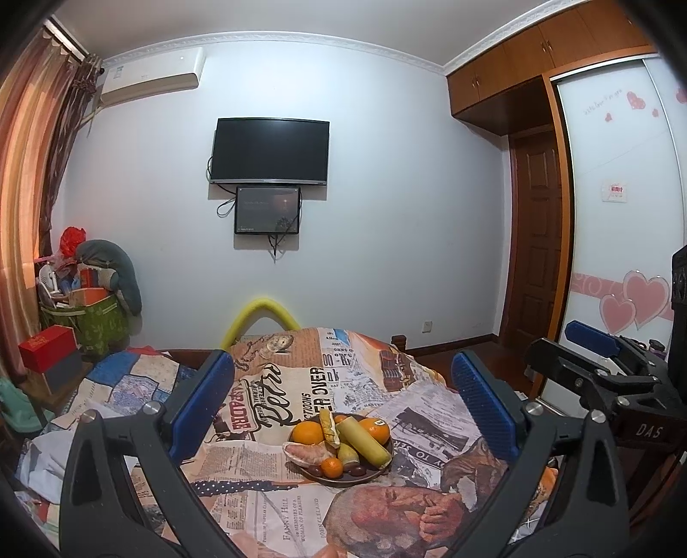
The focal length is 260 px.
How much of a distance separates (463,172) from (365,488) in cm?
222.7

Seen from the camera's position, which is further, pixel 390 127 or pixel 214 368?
pixel 390 127

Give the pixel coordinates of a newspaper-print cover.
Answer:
(265, 506)

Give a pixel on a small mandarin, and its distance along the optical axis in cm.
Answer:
[333,467], 33.8 cm

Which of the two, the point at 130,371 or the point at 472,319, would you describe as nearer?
the point at 130,371

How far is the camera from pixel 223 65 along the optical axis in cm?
127.4

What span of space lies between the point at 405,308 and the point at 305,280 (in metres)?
0.792

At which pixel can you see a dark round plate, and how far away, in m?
(374, 473), 0.346 m

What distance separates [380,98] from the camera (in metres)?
1.634

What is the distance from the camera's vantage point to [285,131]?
1439 mm

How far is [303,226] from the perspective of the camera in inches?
64.91

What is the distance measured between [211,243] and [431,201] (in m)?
1.588

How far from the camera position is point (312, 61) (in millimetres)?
1447

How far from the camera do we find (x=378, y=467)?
350 millimetres

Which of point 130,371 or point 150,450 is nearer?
point 150,450

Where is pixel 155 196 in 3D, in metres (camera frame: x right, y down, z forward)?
(-1.220, -0.516, 1.330)

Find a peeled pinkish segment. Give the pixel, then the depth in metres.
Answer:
(306,454), 0.359 metres

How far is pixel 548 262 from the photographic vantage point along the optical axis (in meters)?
1.682

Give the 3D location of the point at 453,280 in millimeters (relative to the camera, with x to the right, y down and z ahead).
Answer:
(900, 31, 2063)

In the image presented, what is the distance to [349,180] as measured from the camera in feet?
5.515

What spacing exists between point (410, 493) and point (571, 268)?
1.373 meters
